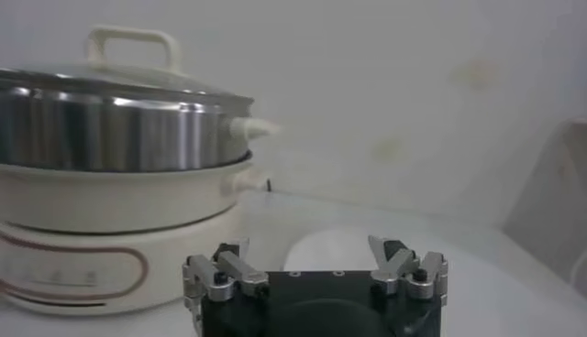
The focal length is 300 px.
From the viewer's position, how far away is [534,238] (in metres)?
0.683

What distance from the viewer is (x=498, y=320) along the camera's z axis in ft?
1.159

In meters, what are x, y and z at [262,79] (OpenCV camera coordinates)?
(-0.078, -0.225, 0.714)

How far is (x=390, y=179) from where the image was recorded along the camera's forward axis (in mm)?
706

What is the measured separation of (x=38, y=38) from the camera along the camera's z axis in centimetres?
77.4

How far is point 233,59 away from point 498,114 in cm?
60.7

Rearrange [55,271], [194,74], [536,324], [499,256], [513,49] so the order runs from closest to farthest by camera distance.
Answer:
[55,271] < [536,324] < [499,256] < [513,49] < [194,74]

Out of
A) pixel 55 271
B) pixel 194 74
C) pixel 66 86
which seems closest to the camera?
pixel 66 86

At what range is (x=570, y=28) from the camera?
1.953 ft

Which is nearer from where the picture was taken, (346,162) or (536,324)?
(536,324)

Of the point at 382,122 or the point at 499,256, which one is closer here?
the point at 499,256

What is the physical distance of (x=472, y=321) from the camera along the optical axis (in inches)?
13.64

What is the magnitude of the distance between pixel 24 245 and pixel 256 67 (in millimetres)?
573

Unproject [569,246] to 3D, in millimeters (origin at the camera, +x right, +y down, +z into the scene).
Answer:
(617, 164, 675)

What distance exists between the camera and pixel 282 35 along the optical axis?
2.268 feet

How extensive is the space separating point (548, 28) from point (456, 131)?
25.6 centimetres

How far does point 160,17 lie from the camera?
724 mm

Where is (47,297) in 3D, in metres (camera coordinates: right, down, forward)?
(-0.221, 0.109, 0.265)

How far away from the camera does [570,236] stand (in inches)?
26.36

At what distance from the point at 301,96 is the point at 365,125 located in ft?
0.534

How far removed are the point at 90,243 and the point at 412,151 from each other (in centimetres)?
62.8

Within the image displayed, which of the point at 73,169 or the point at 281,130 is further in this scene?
the point at 281,130

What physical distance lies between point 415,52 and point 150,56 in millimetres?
625
